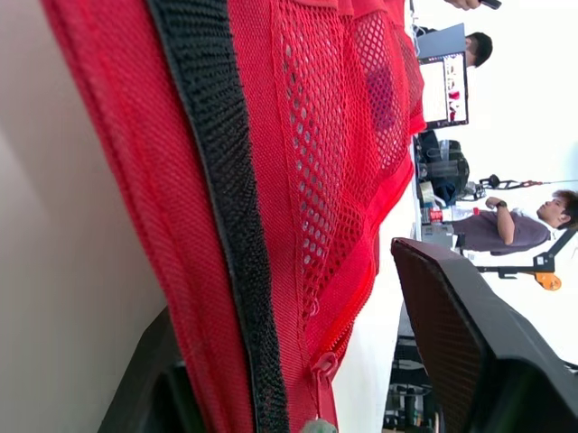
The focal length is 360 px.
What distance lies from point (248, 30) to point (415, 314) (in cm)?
8.2

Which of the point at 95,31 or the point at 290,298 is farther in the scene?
the point at 290,298

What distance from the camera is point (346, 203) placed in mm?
151

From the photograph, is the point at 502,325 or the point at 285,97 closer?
the point at 502,325

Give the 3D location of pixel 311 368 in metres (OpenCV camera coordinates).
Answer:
(0.007, 0.051, 0.121)

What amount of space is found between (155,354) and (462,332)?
0.180 feet

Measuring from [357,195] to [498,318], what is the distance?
111mm

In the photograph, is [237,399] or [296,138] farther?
[296,138]

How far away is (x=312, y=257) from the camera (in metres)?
0.117

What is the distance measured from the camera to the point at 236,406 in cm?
6.2

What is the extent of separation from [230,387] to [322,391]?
76mm

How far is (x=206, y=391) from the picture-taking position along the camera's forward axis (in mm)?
61

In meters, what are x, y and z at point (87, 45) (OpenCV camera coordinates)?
(-0.028, -0.025, 0.049)

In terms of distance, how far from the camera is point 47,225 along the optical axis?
61 millimetres

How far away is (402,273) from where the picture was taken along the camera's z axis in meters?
0.097

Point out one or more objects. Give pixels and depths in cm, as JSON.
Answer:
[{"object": "black strip", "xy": [226, 225], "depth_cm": 6.1}]

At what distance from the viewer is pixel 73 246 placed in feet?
0.212

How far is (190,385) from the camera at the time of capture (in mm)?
60
